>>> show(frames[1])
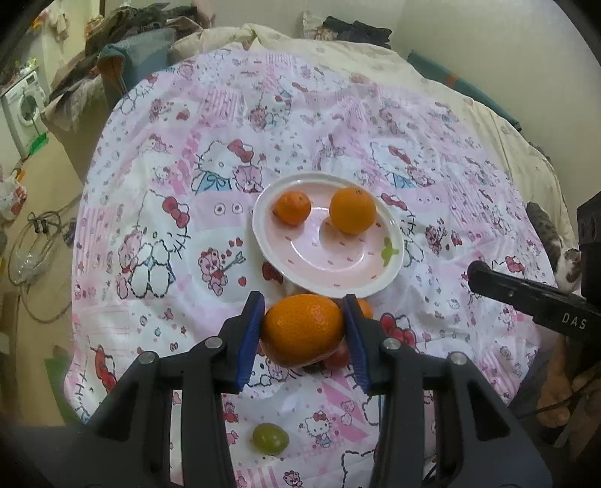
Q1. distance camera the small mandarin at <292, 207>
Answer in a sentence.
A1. Its depth is about 28.0 centimeters.

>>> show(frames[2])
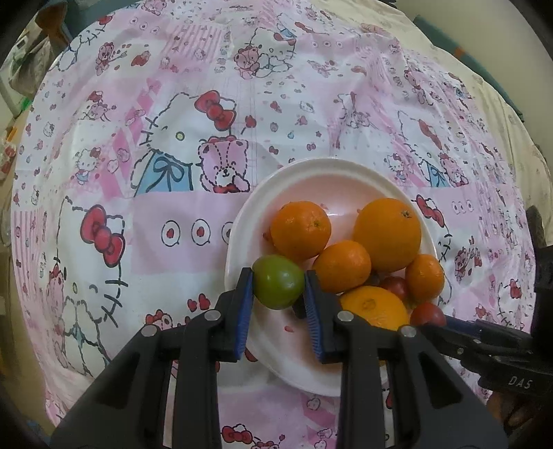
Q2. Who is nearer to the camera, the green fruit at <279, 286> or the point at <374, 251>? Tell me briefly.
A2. Going with the green fruit at <279, 286>.

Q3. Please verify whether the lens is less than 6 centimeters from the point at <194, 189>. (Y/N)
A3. N

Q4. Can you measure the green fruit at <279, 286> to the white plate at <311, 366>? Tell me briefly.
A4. Close to 7.3 centimeters.

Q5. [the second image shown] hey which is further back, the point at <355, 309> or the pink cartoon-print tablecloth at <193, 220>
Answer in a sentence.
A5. The pink cartoon-print tablecloth at <193, 220> sits farther back.

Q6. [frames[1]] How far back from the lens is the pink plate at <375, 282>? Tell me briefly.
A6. Roughly 25.3 centimeters.

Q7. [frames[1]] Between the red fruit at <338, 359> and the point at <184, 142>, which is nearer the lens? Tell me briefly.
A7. The red fruit at <338, 359>, it seems.

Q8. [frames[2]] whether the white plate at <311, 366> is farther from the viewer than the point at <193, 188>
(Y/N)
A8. N

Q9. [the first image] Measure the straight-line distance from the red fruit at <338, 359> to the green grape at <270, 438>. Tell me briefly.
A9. Roughly 9.9 centimeters in a straight line.

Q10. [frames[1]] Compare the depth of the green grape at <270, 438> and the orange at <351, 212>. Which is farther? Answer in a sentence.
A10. It's the orange.

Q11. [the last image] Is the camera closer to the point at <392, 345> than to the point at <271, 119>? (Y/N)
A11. Y

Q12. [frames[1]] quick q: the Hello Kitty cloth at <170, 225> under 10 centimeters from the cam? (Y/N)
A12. N

